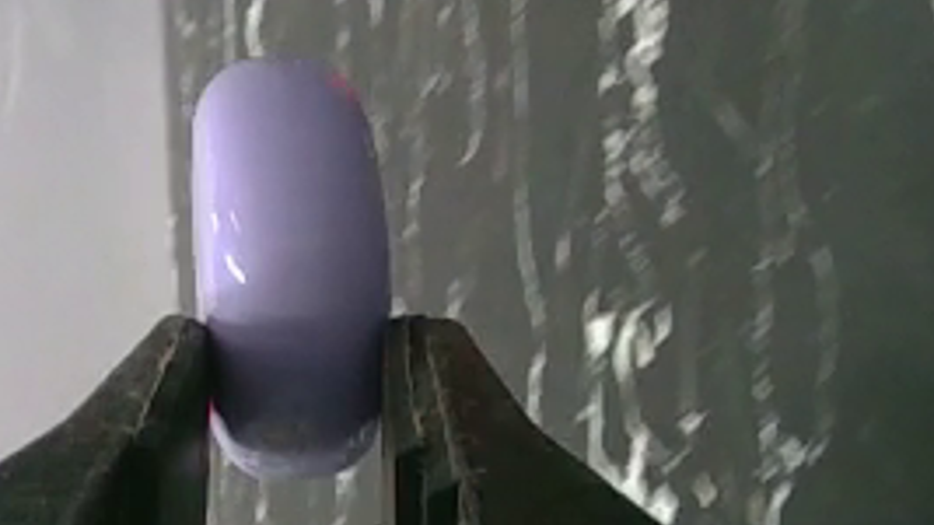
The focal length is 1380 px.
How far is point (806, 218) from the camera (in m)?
0.181
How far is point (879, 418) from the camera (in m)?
0.169
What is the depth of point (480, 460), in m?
0.100
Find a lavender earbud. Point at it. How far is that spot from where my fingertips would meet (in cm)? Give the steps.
Where the fingertips would meet: at (301, 340), depth: about 14.9 cm
Lavender earbud: at (292, 232), depth: about 14.1 cm
Ahead = object depth - fingertip depth = 14.1 - 14.9 = -0.8 cm
Right of the fingertips: about -0.1 cm
Down from the fingertips: about -1.2 cm
Distance = sqrt(ahead^2 + right^2 + down^2) = sqrt((-0.8)^2 + (-0.1)^2 + (-1.2)^2) = 1.4 cm
